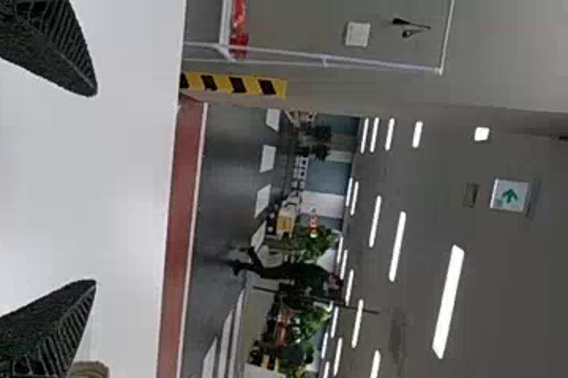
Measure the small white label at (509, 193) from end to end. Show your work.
Physical size ~ 23.4 cm
Edge pixels: (507, 210), (512, 181)
Size in pixels = sqrt((512 - 507)**2 + (210 - 181)**2) = 29 px
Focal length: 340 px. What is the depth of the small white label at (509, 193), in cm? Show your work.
Distance = focal length * physical size / size in pixels = 340 * 23.4 / 29 = 274.3 cm
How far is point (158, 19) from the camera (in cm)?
46.1
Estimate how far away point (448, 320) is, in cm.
378.0
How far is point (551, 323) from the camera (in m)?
2.320
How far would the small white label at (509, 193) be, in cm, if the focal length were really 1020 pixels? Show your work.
Distance = focal length * physical size / size in pixels = 1020 * 23.4 / 29 = 823.0 cm
